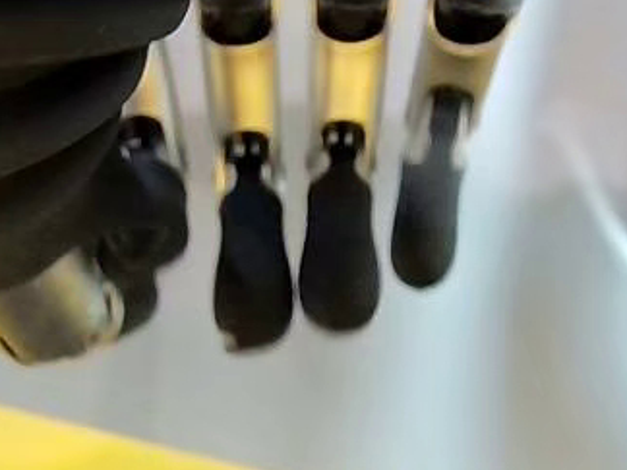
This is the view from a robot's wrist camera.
1. i need the depth for pixel column 360, row 31
[metres] No need to be exact. Use a full sentence.
The camera depth at pixel column 360, row 31 is 0.11 m.
2. Camera-to-pixel column 175, row 242 range? [metres] No need to be exact. Use a full sentence.
In camera coordinates, pixel column 175, row 242 has a depth of 0.09 m.
3. Distance of pixel column 103, row 64 from the lens? [metres] No need to be exact. Use a full sentence.
The depth of pixel column 103, row 64 is 0.06 m.
